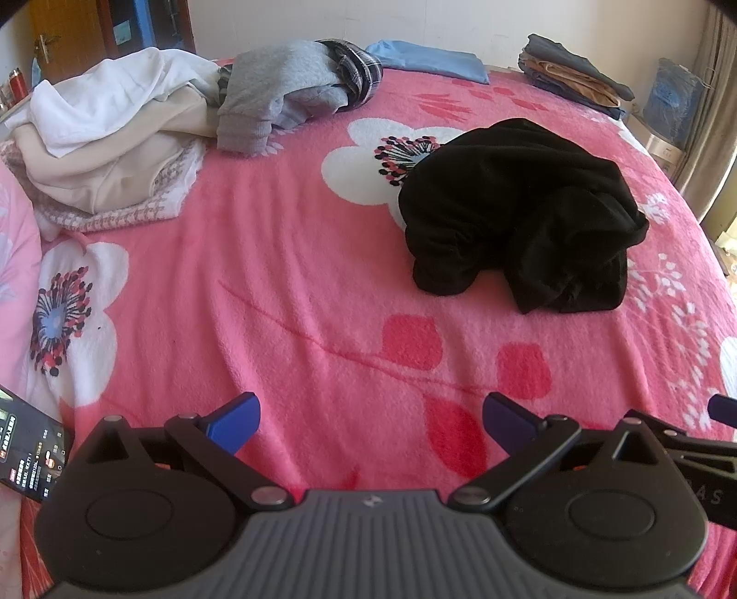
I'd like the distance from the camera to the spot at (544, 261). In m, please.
The camera is 0.247 m from the spot at (544, 261).
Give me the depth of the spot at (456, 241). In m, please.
Somewhere near 0.275 m.
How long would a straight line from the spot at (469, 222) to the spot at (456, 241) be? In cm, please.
About 2.0 cm, straight-line.
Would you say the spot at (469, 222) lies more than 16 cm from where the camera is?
yes
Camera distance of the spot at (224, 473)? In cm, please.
Roughly 6.6 cm.
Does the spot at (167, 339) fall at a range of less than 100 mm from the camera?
no
